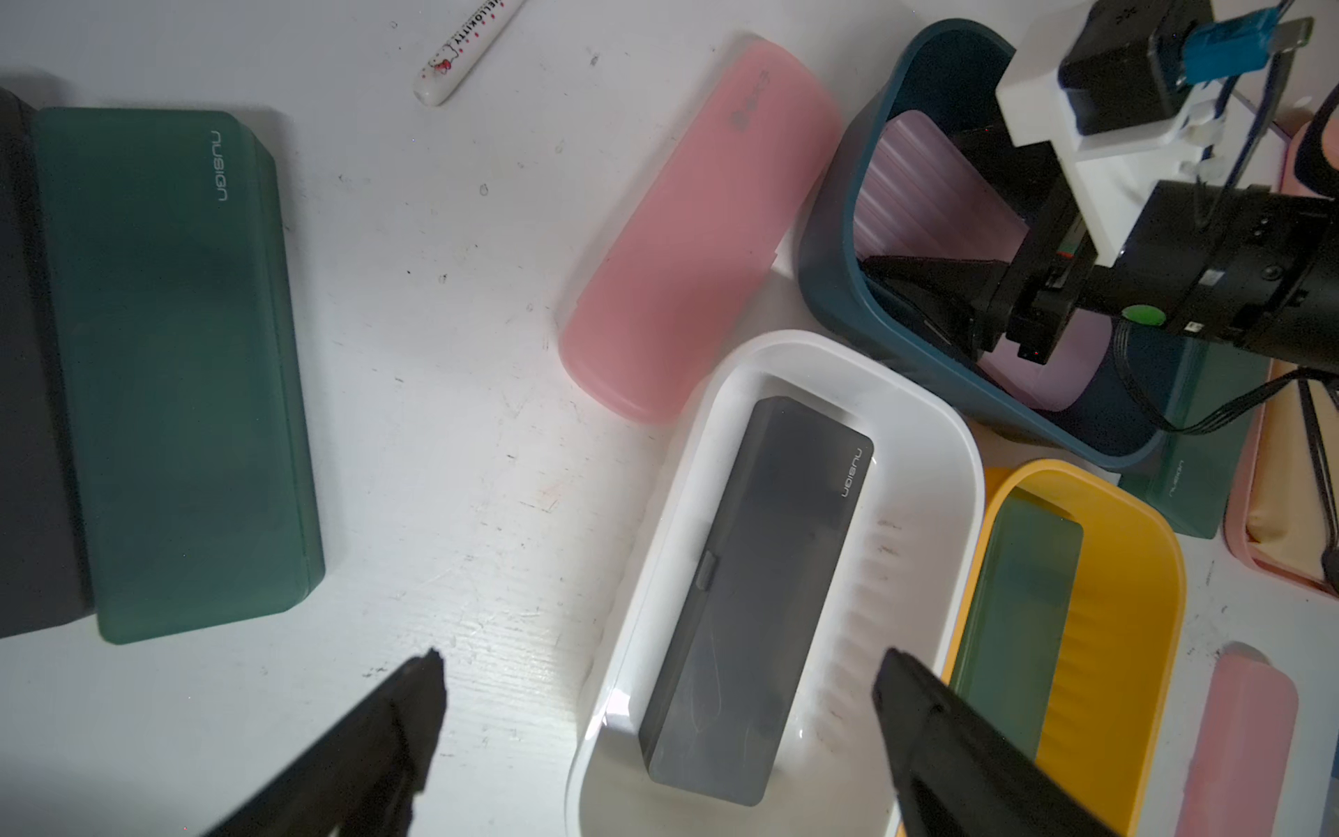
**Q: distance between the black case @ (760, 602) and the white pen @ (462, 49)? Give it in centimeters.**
30.2 cm

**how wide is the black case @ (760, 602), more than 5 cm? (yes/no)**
yes

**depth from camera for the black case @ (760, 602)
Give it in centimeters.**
25.0 cm

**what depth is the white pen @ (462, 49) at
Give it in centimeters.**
23.1 cm

